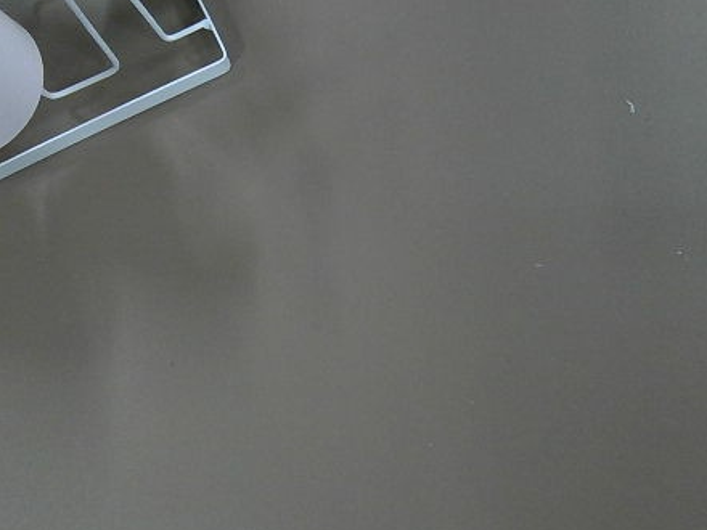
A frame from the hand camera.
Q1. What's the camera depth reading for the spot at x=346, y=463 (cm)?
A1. It's 38.7 cm away.

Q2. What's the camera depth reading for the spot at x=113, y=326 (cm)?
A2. It's 40.2 cm away.

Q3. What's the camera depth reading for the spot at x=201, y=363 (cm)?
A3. It's 39.7 cm away.

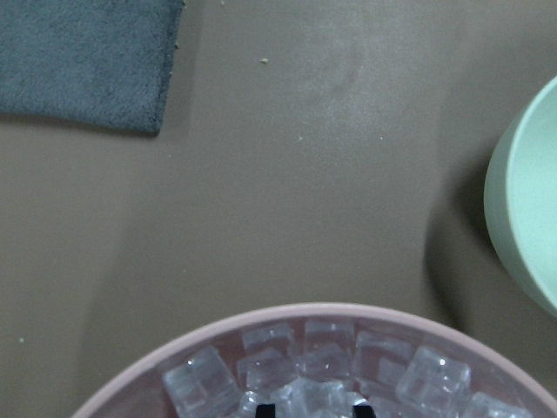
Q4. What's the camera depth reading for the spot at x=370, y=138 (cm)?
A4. It's 23.1 cm away.

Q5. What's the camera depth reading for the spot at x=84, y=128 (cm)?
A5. It's 22.4 cm away.

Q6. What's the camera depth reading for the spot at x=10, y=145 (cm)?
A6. It's 22.1 cm away.

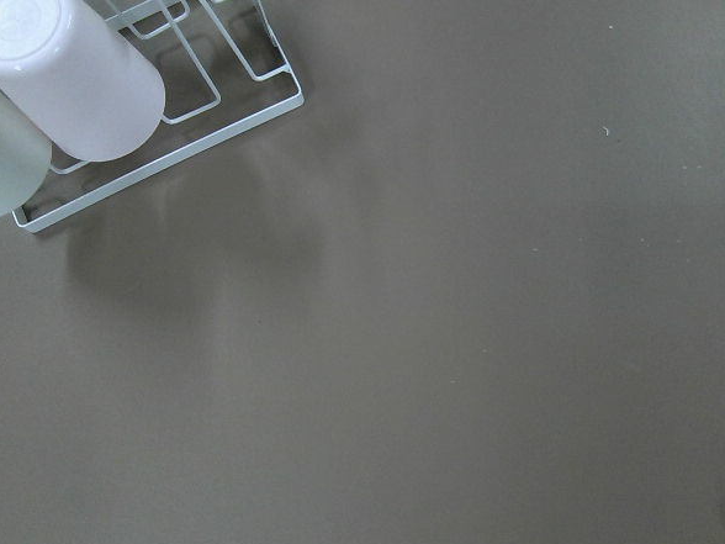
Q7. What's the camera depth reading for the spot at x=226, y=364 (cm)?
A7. It's 40.2 cm away.

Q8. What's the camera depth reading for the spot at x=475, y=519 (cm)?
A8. It's 36.9 cm away.

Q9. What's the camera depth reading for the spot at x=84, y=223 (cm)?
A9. It's 43.3 cm away.

